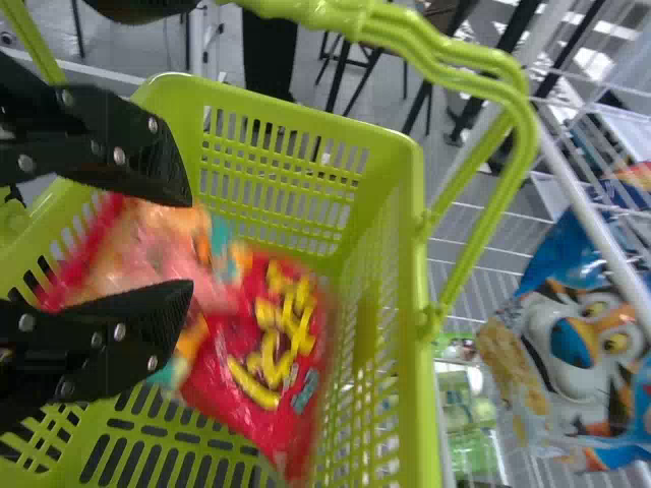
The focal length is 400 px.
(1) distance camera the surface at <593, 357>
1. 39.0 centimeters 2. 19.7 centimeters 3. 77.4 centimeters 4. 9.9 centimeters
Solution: 1. 39.0 centimeters
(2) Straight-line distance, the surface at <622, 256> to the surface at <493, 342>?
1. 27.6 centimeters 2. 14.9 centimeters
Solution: 1. 27.6 centimeters
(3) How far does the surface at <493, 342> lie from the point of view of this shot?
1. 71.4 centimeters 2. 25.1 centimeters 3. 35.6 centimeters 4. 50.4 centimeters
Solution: 4. 50.4 centimeters
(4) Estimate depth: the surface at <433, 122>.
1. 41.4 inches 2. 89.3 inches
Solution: 2. 89.3 inches
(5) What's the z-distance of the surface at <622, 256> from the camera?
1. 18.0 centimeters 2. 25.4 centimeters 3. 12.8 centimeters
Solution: 2. 25.4 centimeters
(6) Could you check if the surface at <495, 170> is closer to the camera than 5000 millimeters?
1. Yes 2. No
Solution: 1. Yes
